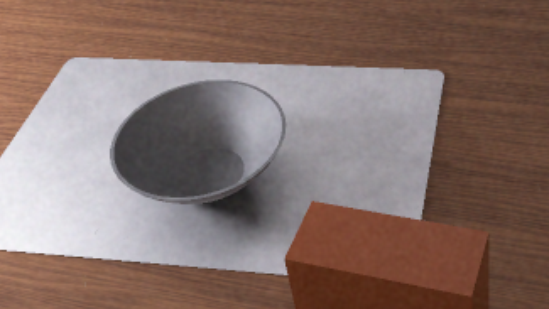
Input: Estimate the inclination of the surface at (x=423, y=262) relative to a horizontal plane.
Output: 0 deg
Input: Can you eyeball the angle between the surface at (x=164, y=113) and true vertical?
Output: 40 deg
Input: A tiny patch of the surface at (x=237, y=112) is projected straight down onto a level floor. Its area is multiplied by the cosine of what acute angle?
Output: 47 deg
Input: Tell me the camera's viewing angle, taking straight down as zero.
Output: 48 deg
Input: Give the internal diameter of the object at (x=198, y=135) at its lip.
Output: 168mm
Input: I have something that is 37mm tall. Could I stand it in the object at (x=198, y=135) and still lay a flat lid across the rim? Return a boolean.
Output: true
